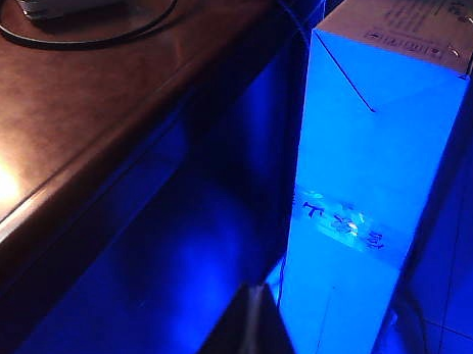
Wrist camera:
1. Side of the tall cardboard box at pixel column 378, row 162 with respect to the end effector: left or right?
Right!
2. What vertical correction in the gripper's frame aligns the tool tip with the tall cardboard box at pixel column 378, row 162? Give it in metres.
0.145 metres down.
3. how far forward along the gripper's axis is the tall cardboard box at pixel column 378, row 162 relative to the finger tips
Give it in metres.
Approx. 0.231 metres.
